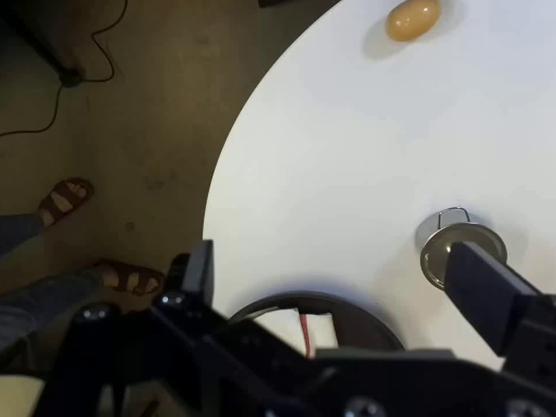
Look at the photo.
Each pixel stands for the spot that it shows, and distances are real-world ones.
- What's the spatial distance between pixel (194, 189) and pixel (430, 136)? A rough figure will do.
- 1026mm
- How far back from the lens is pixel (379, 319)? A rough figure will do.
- 633mm
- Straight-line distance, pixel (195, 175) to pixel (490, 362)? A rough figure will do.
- 1052mm
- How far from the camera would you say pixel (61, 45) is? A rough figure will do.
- 1378mm
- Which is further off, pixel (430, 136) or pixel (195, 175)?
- pixel (195, 175)
